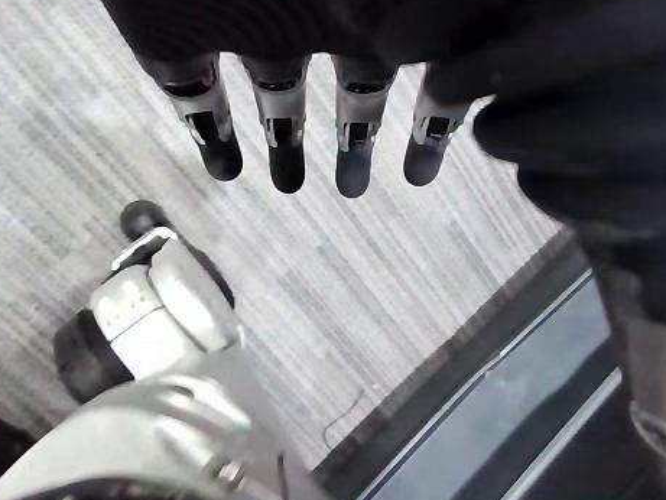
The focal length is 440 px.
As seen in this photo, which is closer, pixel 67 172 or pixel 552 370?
pixel 67 172

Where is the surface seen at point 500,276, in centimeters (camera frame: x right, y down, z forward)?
(28.7, 4.7, 74.8)

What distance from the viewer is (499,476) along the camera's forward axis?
0.597 meters

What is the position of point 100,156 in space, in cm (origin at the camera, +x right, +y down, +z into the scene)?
(-28.0, -11.1, 55.0)

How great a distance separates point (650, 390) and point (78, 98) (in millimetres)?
614

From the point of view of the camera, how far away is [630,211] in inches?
2.58

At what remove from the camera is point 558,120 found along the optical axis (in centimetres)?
6.4

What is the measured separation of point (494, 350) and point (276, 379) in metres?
0.321

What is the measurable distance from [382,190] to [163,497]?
0.589 meters

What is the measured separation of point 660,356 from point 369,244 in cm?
59.4

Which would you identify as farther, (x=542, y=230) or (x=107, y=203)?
(x=542, y=230)

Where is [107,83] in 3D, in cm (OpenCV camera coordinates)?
(-26.6, -19.5, 54.7)

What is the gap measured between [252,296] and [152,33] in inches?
21.86

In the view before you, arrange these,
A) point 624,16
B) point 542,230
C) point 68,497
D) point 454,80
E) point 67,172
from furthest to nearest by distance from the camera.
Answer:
point 542,230
point 67,172
point 68,497
point 454,80
point 624,16

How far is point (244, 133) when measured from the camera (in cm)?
60.2

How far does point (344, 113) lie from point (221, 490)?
12.7 centimetres

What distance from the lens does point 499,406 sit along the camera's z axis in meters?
0.596

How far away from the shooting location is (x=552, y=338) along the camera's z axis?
2.028 feet

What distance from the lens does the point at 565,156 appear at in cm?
6.6

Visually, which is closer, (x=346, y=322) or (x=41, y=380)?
(x=41, y=380)

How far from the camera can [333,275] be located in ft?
2.161

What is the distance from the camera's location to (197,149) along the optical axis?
1.913 ft

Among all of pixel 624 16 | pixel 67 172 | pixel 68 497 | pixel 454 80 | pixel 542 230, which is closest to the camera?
pixel 624 16
